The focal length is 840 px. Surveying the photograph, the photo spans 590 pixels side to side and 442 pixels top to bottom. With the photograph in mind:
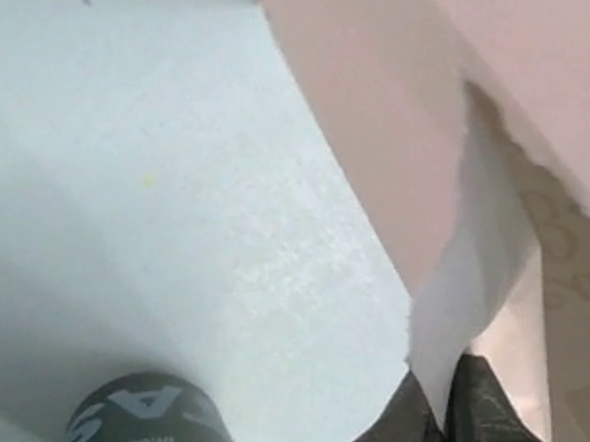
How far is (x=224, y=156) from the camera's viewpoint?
36.0 centimetres

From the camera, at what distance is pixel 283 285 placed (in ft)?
1.261

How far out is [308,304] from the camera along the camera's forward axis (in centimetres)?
39.1

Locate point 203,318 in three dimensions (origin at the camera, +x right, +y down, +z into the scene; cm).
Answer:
(-3.8, 4.3, 38.2)

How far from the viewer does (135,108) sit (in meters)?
0.347

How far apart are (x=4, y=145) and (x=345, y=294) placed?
0.153m

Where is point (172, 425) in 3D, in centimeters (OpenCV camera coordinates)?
(-4.4, 7.7, 32.3)

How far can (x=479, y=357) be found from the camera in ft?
0.412

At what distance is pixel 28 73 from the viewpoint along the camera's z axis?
1.102 feet

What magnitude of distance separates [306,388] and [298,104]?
0.450 ft

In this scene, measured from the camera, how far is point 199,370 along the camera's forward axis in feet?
1.279

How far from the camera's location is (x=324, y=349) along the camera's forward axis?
400mm

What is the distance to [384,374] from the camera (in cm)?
41.1

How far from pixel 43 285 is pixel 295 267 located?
10.2 centimetres

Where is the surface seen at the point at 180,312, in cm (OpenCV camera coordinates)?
(-4.8, 4.0, 37.9)
